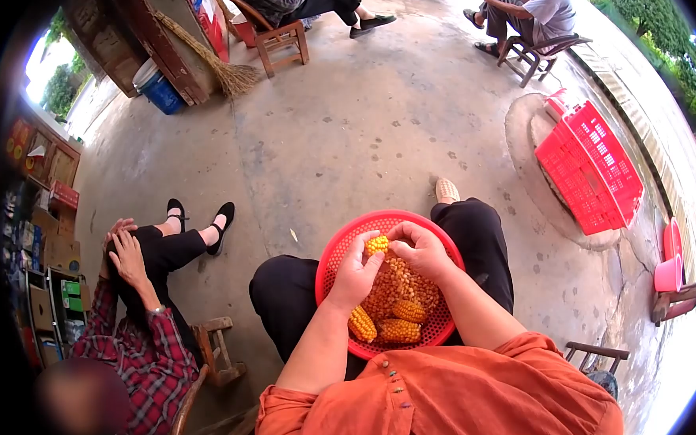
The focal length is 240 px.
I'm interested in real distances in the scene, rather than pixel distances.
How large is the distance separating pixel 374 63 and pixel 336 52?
0.275m

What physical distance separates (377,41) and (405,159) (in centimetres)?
101.5

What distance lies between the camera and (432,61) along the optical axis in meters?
1.282

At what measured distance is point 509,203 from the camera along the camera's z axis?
0.946 metres

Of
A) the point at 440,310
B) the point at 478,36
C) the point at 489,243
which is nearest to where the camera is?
the point at 489,243

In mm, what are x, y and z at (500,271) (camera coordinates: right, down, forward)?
(296, 109, 402)

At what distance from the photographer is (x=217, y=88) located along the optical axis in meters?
1.244

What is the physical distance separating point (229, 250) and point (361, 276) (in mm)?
772

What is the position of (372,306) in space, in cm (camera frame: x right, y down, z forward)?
(4.8, 18.5, 48.5)

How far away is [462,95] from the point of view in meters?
1.156

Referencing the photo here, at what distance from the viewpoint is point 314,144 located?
1083mm

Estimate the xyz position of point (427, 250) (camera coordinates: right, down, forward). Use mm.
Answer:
(135, 57, 398)

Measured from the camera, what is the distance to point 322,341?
1.192 feet

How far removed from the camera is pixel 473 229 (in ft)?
1.451

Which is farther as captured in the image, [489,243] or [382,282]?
[382,282]

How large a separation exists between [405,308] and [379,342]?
95mm

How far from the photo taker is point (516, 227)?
2.997 ft

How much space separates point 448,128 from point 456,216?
763mm

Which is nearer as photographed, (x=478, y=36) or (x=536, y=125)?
(x=536, y=125)

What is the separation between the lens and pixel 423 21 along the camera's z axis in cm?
149.0

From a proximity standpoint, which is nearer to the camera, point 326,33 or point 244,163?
point 244,163

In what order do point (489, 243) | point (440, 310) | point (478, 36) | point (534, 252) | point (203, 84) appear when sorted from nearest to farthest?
1. point (489, 243)
2. point (440, 310)
3. point (534, 252)
4. point (203, 84)
5. point (478, 36)

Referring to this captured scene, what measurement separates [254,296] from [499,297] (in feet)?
1.612
